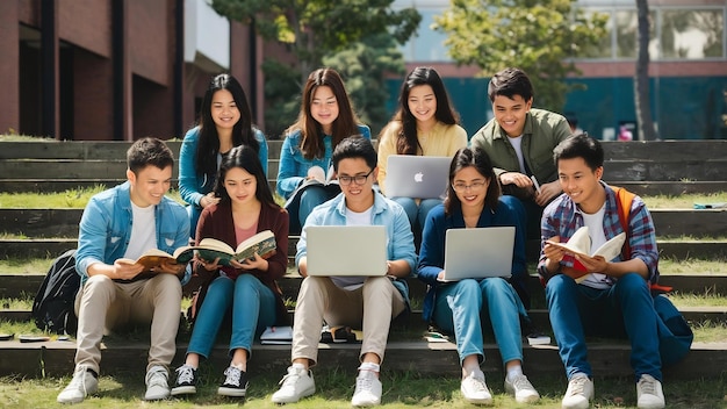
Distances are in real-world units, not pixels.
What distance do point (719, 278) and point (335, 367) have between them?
2390 mm

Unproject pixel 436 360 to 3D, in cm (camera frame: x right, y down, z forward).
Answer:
(36, 77, 466)

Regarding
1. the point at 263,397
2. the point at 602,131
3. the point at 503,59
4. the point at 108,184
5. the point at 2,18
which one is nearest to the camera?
the point at 263,397

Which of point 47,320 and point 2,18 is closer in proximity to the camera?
point 47,320

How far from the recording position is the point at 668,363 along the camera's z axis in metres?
4.54

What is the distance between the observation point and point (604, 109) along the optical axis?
30312 mm

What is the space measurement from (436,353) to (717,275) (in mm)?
1933

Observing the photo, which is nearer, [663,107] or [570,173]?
[570,173]

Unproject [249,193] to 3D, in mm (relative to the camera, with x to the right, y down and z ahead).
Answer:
(-589, -57, 4867)

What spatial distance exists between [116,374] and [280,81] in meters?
21.4

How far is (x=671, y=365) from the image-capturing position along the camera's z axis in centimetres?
458

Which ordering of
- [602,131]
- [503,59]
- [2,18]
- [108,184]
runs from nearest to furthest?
[108,184] → [2,18] → [503,59] → [602,131]

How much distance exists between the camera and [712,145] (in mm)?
8203

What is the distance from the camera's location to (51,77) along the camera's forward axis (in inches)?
546

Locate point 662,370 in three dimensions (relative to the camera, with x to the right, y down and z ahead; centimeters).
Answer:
(145, 80, 459)

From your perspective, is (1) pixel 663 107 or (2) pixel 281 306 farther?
(1) pixel 663 107

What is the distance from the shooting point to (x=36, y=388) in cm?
456

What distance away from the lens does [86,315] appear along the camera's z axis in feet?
14.7

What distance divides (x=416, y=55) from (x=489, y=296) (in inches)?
1080

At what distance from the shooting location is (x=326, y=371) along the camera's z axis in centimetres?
468

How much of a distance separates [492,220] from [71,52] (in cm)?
1333

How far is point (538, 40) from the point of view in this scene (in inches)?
894

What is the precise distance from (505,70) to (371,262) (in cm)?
163
